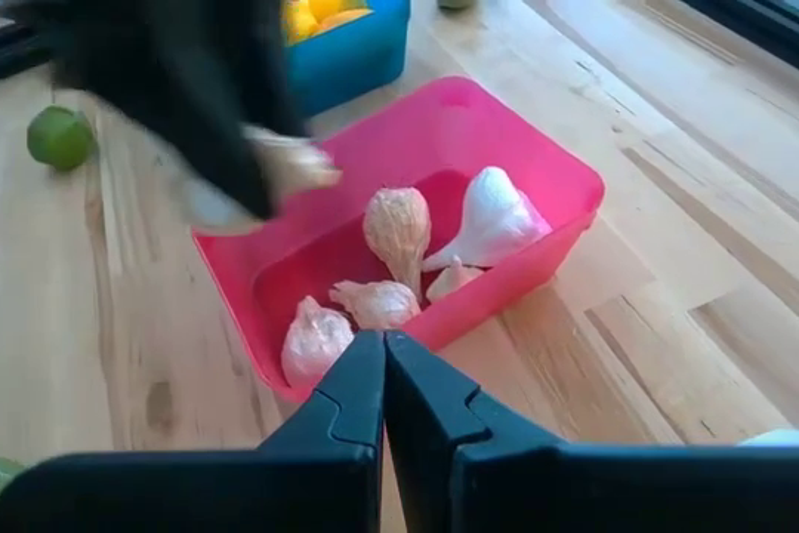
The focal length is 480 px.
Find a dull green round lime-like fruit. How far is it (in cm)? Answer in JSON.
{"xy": [59, 138], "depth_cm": 39.0}
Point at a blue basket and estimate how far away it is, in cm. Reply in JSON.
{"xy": [349, 59], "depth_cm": 36.1}
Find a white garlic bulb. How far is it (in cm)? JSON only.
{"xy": [379, 302], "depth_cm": 24.5}
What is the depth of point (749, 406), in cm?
22.4
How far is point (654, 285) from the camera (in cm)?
26.4
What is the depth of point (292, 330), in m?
0.247
